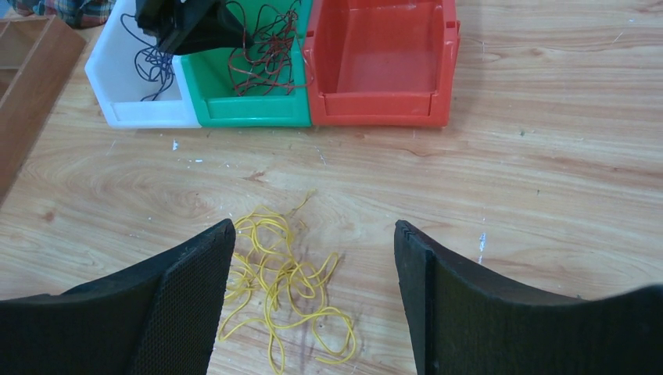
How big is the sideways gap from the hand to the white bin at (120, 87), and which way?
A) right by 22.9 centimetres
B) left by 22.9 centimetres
B
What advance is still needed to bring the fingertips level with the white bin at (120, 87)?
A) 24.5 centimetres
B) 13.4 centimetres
A
